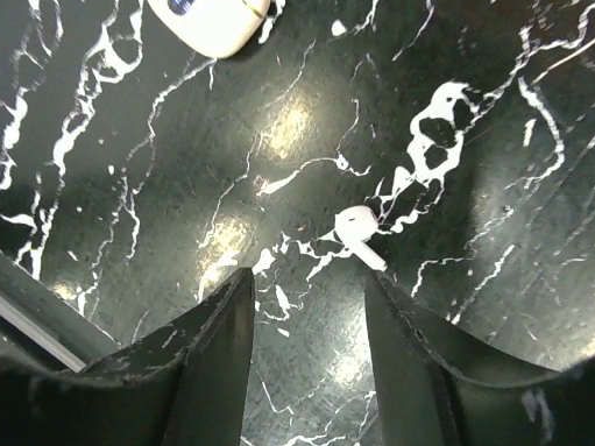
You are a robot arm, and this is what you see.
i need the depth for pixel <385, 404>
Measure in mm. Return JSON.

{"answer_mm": 109}

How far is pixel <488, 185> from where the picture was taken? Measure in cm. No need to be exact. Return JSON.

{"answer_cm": 19}

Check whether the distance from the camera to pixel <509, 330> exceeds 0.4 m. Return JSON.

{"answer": false}

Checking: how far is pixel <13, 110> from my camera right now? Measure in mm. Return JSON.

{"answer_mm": 249}

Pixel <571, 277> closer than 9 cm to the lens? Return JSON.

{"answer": false}

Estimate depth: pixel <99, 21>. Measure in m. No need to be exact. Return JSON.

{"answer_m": 0.23}

